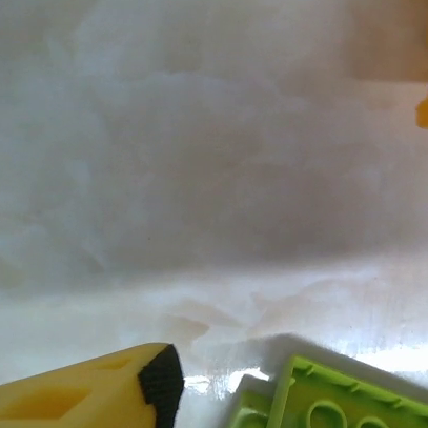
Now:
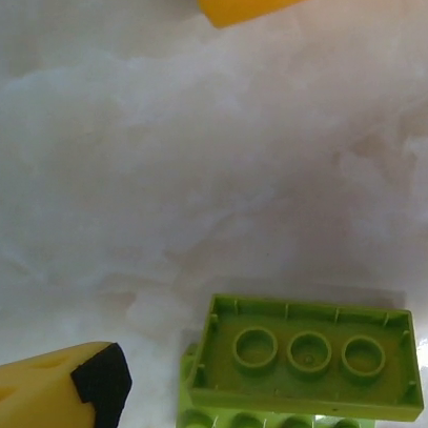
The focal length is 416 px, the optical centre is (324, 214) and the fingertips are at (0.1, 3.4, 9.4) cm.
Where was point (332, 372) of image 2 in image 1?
out of view
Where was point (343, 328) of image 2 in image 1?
[402, 421]
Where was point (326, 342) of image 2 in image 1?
out of view
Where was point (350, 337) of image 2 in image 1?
out of view
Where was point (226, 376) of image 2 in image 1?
out of view
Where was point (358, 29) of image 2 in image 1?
out of view
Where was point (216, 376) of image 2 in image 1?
out of view
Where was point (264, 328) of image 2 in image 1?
[335, 404]
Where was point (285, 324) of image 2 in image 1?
[353, 404]
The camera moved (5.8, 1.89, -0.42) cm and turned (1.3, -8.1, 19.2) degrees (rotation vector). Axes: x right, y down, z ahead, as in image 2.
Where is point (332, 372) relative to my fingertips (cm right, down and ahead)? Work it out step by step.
Same point in image 1: out of view, so can't triangulate
Estimated depth ~ 12.1 cm
Right of the camera = (x - centre x) * depth / focal length = (332 - 324) * 12.1 / 416 = 0.2 cm
Down from the camera = (y - centre y) * depth / focal length = (372 - 214) * 12.1 / 416 = 4.6 cm
From the fingertips = (right, down, depth) - fingertips = (0.2, 4.6, 12.1) - (0.1, 3.4, 9.4) = (0.1, 1.2, 2.7) cm
Between the fingers? no
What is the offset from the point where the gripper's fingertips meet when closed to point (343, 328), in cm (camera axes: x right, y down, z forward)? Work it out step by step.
Same point in image 1: (402, 421)
Lens distortion: small
With the camera's turn undone = (402, 421) rotated by (-1.3, 8.1, -19.2) degrees = (536, 394)
Disparity in x = 536 - 343 = 193 px
Pixels from centre = 536 - 324 = 212 px
Depth = (focal length * move right - pixels from centre * move ahead) / disparity = (416 * 5.8 - 212 * (-0.42)) / 193 = (2412.8 - (-89.04)) / 193 = 2501.84 / 193 = 13.0 cm
Right of the camera = (x - centre x) * depth / focal length = (343 - 324) * 13.0 / 416 = 0.6 cm
Down from the camera = (y - centre y) * depth / focal length = (328 - 214) * 13.0 / 416 = 3.6 cm
From the fingertips = (right, down, depth) - fingertips = (0.6, 3.6, 13.0) - (0.1, 3.4, 9.4) = (0.5, 0.2, 3.6) cm
Between the fingers? no
